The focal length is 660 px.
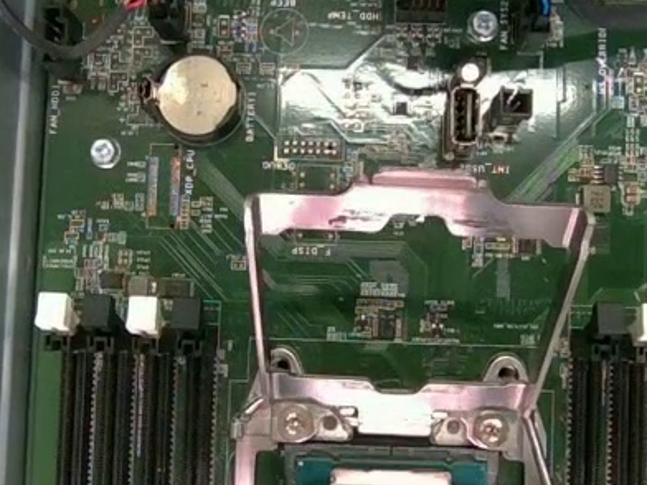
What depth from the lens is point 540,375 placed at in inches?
6.21

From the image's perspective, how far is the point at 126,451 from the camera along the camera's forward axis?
0.159m

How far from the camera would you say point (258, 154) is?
6.58 inches

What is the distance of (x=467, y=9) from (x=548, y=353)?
89 mm

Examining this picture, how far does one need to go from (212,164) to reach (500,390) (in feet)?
0.298

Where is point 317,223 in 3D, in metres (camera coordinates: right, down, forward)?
(-0.001, -0.005, 0.163)

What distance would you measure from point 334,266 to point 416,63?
0.056 m

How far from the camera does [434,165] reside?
0.165 m

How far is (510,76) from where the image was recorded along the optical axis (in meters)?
0.166

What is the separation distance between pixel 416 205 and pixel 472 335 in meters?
0.035

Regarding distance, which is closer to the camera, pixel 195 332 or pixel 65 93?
pixel 195 332

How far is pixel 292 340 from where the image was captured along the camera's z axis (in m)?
0.162

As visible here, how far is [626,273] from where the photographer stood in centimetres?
16.0

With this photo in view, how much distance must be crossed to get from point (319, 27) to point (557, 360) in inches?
4.05

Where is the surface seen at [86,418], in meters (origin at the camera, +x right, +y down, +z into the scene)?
(-0.057, 0.043, 0.160)

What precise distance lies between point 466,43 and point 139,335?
0.355 ft

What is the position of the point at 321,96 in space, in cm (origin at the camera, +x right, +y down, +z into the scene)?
(0.0, -3.7, 16.8)

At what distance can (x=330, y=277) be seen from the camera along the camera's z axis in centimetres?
16.3

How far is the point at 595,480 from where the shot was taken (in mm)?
153
